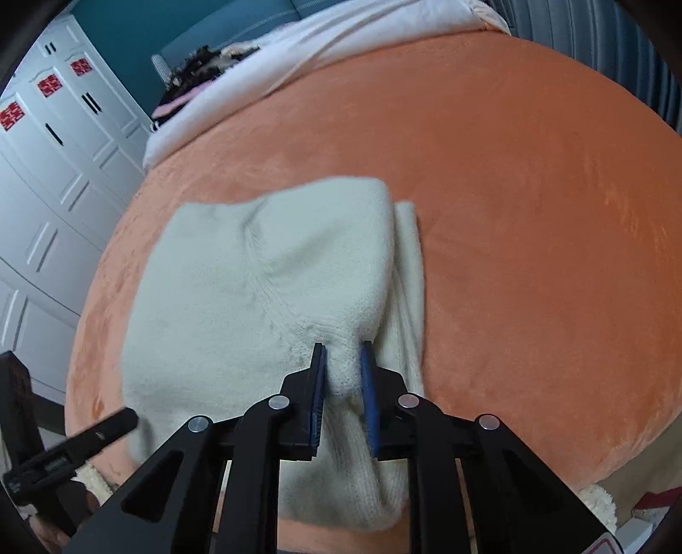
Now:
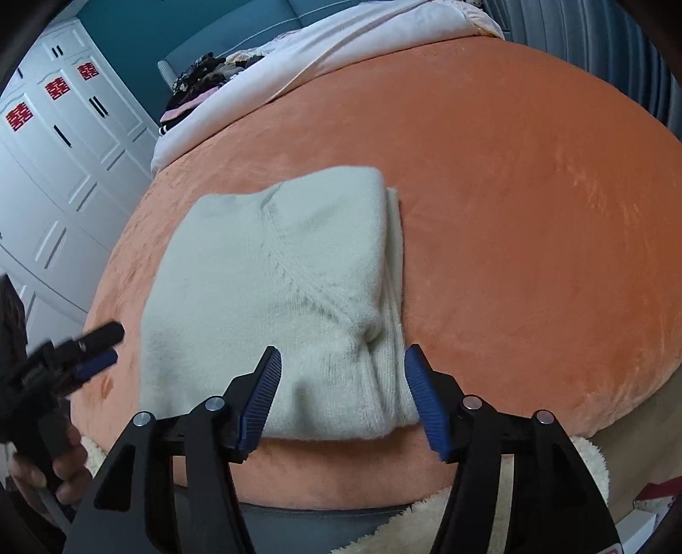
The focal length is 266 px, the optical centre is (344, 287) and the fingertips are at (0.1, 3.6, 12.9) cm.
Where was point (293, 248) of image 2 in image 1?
[278, 281]
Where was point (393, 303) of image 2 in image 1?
[412, 352]
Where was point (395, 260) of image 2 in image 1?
[413, 295]
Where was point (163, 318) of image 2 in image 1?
[144, 345]
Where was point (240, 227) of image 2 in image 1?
[220, 250]
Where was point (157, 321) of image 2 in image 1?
[139, 349]
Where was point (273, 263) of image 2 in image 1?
[255, 297]
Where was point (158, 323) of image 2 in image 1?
[140, 351]
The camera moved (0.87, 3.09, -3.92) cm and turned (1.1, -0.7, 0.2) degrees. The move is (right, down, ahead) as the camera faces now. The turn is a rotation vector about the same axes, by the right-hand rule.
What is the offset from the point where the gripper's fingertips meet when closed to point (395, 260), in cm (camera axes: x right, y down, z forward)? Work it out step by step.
Match in image 1: (413, 295)
Lens distortion: small
With the camera's turn undone = (413, 295) rotated by (-1.1, 0.7, -0.2) degrees = (417, 300)
Parallax in y = 300 - 260 = 40 px
Pixels from centre = 300 - 287 = 13 px
Depth = (focal length * move down - pixels from centre * move ahead) / parallax = (266 * 3.09 - 13 * (-3.92)) / 40 = (821.94 - (-50.96)) / 40 = 872.9 / 40 = 21.8 cm
Right of the camera = (x - centre x) * depth / focal length = (395 - 344) * 21.8 / 266 = 4.2 cm
Down from the camera = (y - centre y) * depth / focal length = (260 - 287) * 21.8 / 266 = -2.2 cm
From the fingertips = (right, down, depth) - fingertips = (4.2, -2.2, 21.8) - (0.1, 3.6, 12.9) = (4.1, -5.8, 8.9) cm
Between the fingers? no
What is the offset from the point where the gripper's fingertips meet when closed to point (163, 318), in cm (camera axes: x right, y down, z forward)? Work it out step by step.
Match in image 1: (144, 345)
Lens distortion: too large to triangulate
Estimated depth: about 19.5 cm
Right of the camera: about -16.1 cm
Down from the camera: about 2.7 cm
From the fingertips = (right, down, depth) - fingertips = (-16.1, 2.7, 19.5) - (0.1, 3.6, 12.9) = (-16.2, -0.9, 6.6) cm
Between the fingers? no
